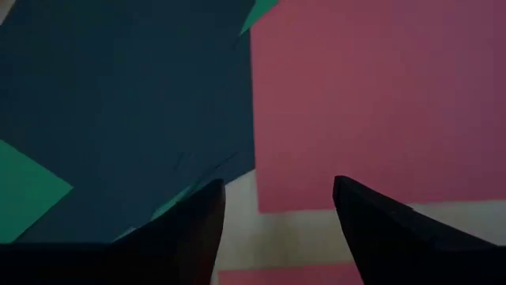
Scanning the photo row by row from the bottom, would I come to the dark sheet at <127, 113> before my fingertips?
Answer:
No.
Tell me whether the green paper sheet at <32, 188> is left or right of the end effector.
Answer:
For the green paper sheet at <32, 188>, it's left.
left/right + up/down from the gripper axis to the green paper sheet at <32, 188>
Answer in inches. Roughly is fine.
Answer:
Move 7 in to the left and 2 in down.
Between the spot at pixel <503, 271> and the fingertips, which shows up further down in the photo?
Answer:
The spot at pixel <503, 271> is further down in the photo.
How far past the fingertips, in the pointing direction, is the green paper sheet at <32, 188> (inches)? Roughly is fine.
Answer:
3 in along the approach axis.
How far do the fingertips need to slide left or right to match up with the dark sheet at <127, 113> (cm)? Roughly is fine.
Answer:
Something like 11 cm to the left.
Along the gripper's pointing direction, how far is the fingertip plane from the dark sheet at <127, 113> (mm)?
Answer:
Roughly 93 mm ahead of the tips.
